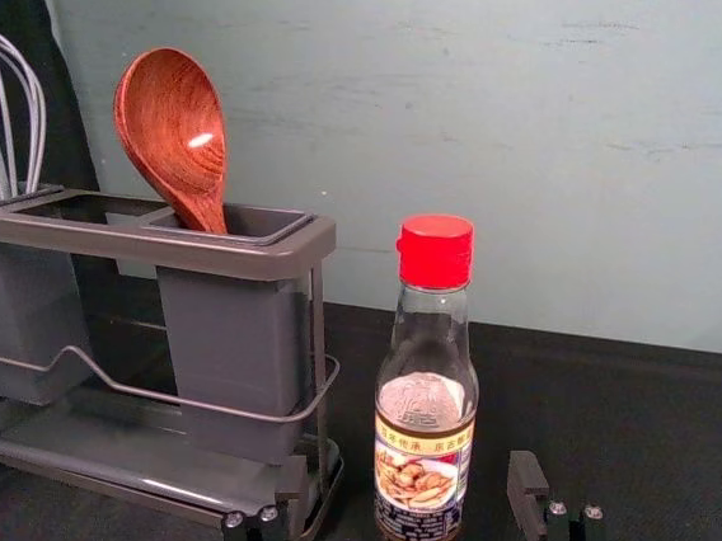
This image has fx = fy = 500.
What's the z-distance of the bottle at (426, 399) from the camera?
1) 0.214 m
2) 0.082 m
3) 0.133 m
1
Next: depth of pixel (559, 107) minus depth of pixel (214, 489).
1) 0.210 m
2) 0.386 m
2
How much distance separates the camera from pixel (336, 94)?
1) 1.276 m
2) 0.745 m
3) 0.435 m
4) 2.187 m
2
